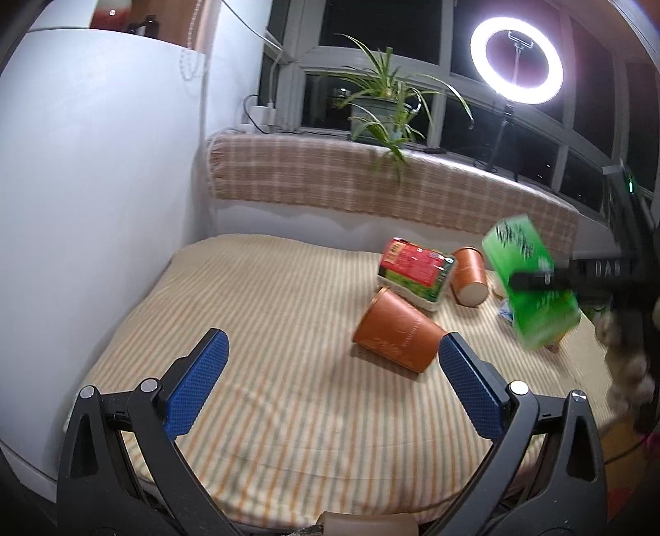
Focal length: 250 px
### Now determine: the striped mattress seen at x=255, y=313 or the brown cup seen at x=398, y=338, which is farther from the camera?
striped mattress

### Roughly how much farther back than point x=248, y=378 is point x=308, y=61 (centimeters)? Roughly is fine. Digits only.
68

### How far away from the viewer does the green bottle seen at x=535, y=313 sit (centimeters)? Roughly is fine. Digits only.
15

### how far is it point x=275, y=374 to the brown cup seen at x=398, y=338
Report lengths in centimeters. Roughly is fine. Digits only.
12

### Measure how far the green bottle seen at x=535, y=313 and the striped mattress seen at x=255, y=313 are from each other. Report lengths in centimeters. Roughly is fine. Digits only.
30

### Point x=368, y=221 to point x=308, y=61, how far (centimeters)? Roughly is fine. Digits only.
94

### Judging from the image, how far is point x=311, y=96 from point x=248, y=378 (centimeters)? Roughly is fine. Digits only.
121

